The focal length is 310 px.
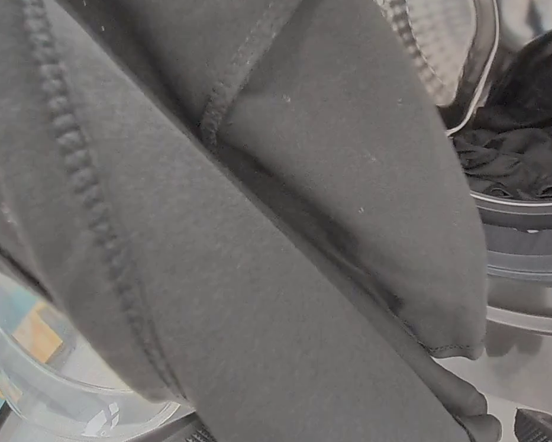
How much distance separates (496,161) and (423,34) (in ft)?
0.72

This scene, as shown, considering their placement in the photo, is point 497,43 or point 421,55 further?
point 421,55

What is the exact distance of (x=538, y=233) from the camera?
0.19 m

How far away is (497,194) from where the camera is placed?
0.949 feet

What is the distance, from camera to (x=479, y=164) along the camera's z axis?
324mm

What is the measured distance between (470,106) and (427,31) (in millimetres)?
131

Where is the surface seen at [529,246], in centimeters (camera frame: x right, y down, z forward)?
(19.4, 1.6, 18.6)

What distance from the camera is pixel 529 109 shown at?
0.966 ft

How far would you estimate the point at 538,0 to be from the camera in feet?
0.76

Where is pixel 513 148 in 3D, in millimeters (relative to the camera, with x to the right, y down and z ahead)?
(275, -96, 293)

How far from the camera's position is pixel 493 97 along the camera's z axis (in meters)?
0.35

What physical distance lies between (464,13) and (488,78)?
95 mm

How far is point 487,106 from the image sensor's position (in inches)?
14.07

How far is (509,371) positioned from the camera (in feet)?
0.89

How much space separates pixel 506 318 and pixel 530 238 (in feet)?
0.28
